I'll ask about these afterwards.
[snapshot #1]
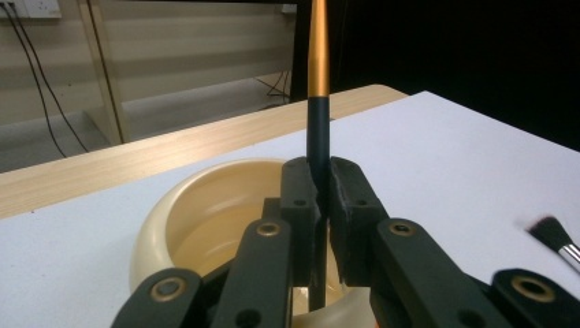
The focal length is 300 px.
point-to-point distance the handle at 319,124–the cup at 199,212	71 mm
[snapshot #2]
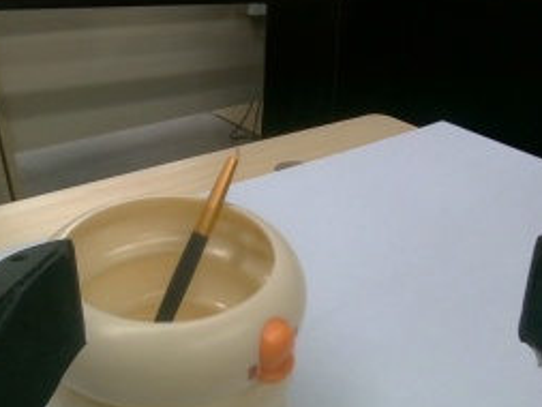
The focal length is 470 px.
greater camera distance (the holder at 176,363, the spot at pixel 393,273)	The spot at pixel 393,273
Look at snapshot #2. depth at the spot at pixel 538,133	951 mm
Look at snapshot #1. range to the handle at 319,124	93 mm
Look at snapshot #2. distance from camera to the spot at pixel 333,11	1370 mm
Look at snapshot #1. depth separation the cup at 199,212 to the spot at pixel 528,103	647 mm
